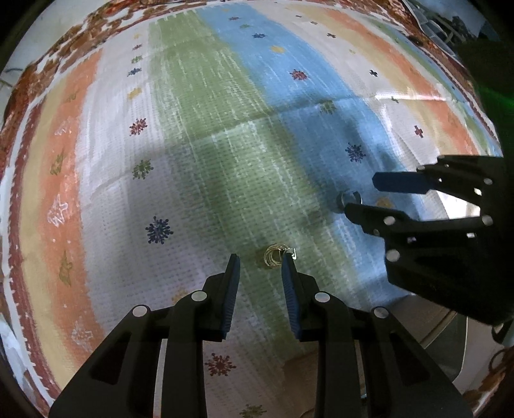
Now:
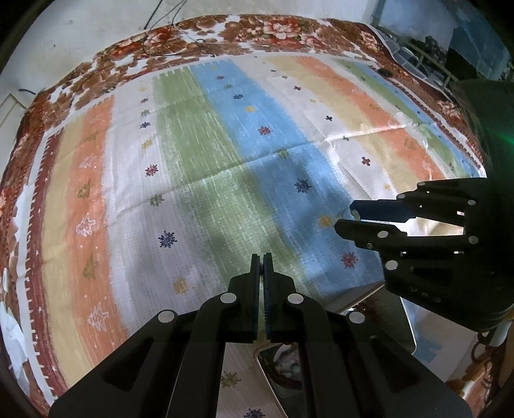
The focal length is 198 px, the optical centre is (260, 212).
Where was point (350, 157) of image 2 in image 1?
[402, 123]
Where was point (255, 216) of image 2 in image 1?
[293, 194]
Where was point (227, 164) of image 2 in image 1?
[248, 114]
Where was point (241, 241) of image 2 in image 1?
[272, 233]
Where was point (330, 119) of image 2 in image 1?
[375, 74]
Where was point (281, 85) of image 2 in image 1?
[312, 31]
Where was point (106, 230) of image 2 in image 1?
[79, 217]
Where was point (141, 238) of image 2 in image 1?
[122, 228]
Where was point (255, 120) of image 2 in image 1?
[285, 62]
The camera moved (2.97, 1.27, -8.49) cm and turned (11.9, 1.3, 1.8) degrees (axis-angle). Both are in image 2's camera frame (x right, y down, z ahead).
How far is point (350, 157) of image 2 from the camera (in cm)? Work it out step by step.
Match in image 1: (402, 123)
Lens distortion: too large to triangulate
Depth by eye ≈ 30.3 cm
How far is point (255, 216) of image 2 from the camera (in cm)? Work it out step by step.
Match in image 1: (293, 194)
Lens distortion: small
Corrected for the turn = (293, 194) rotated by (-11.9, -1.3, -1.8) degrees = (289, 234)
Shift in x = 289 - 255 = 34 px
Pixels from centre = 289 - 260 = 29 px
Depth = (focal length × move right - pixels from centre × move ahead) / shift = (198 × 2.97 - 29 × (-8.49)) / 34 = (588.06 - (-246.21)) / 34 = 834.27 / 34 = 24.5 cm
